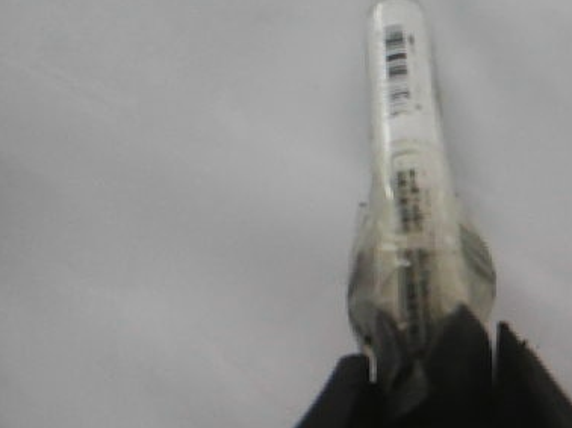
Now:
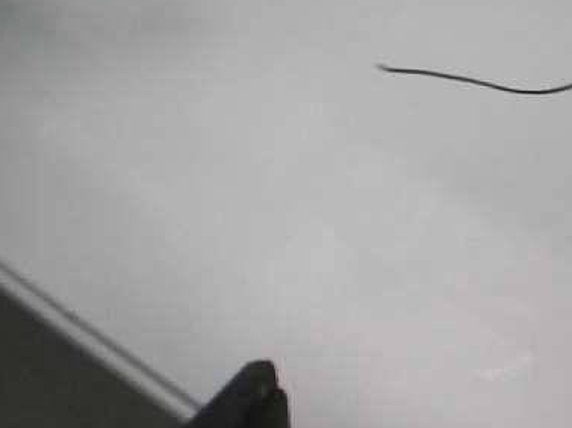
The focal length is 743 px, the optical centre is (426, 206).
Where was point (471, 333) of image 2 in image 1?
out of view
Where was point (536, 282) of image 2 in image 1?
out of view
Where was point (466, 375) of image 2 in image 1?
out of view
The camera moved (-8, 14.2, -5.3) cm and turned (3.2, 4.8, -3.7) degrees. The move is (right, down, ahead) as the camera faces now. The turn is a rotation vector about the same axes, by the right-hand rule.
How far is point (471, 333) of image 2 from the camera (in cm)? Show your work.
Match in image 1: out of view, so can't triangulate
Depth by eye ≈ 35.3 cm
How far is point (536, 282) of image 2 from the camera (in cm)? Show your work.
Match in image 1: out of view, so can't triangulate
Depth by eye ≈ 33.4 cm
